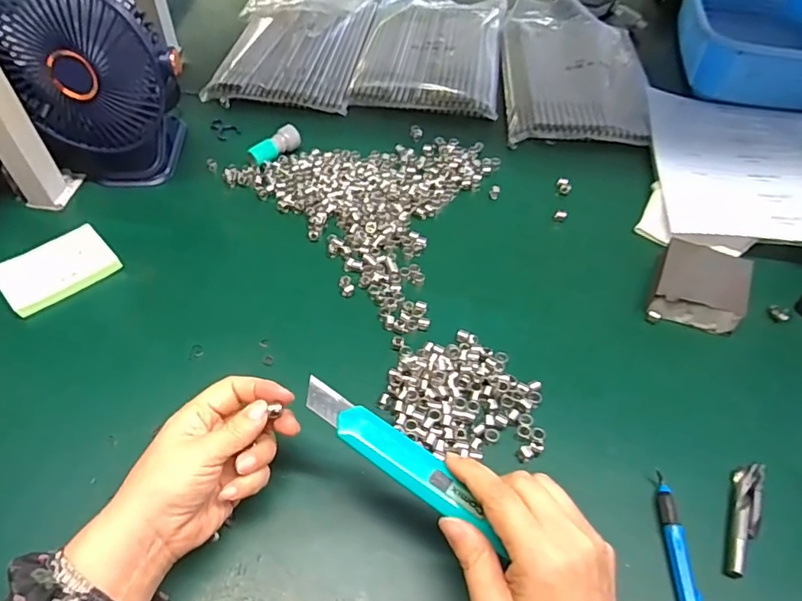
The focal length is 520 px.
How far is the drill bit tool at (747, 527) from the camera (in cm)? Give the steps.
Edge pixels: (749, 464), (739, 577)
Real size across the line of sight ≈ 7.5 cm
Size in pixels = √((749 - 739)² + (577 - 464)²) = 113 px
Distance = focal length × real size / size in pixels = 520 × 7.5 / 113 = 34.5 cm
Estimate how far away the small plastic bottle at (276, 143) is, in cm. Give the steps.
Edge pixels: (253, 161), (298, 131)
Real size across the line of sight ≈ 5.9 cm
Size in pixels = √((298 - 253)² + (161 - 131)²) = 54 px
Distance = focal length × real size / size in pixels = 520 × 5.9 / 54 = 56.8 cm
